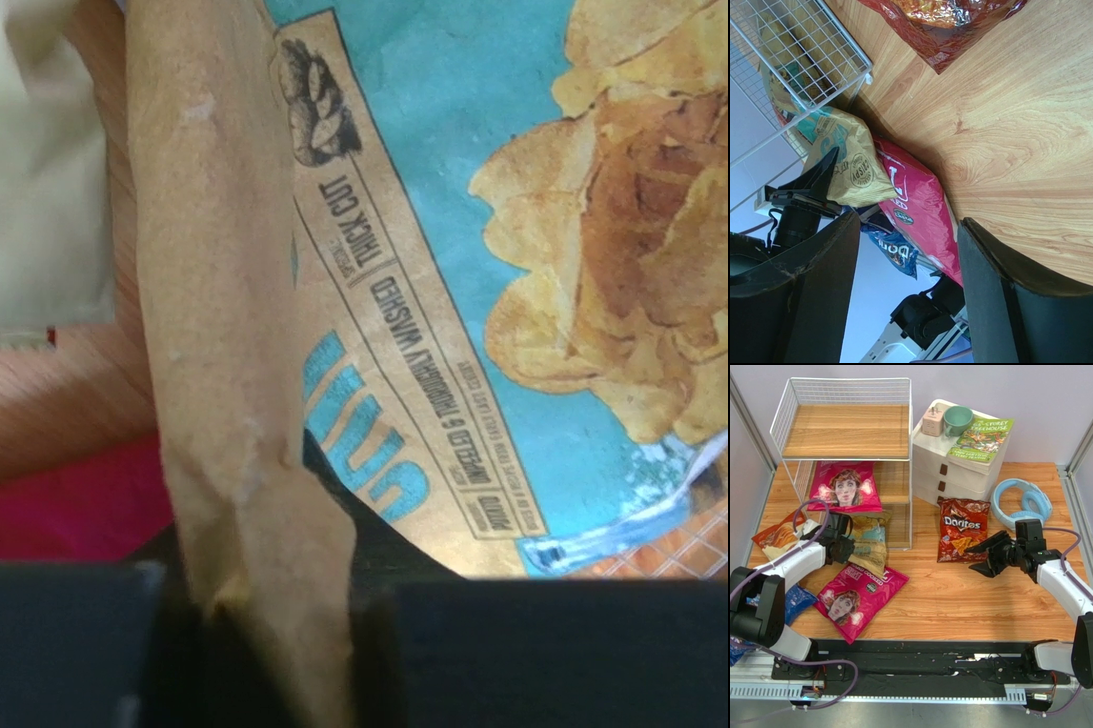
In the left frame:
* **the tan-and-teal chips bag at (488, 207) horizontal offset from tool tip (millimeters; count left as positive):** -53
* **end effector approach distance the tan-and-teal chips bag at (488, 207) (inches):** 2.5
